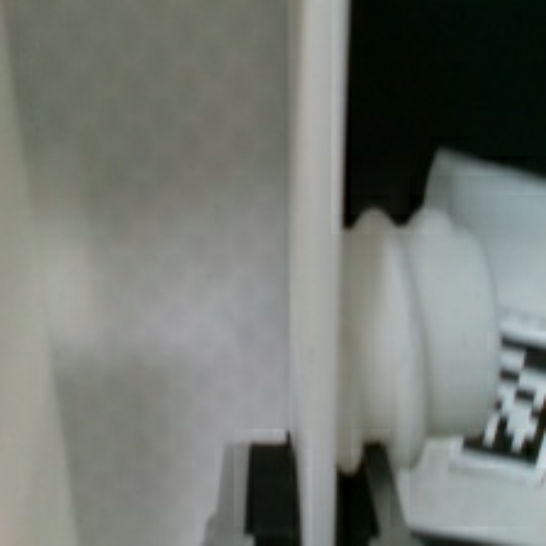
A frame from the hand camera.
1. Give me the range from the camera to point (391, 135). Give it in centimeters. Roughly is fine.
The estimated depth of point (391, 135) from the camera is 9 cm.
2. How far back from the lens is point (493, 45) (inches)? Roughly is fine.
Looking through the camera, point (493, 45) is about 3 in away.
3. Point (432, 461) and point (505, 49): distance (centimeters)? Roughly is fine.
As the crow flies, point (432, 461) to point (505, 49) is 6 cm.
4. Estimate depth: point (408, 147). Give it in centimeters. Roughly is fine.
Point (408, 147) is at a depth of 9 cm.
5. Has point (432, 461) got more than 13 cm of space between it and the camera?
No.
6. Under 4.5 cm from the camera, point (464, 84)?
No.
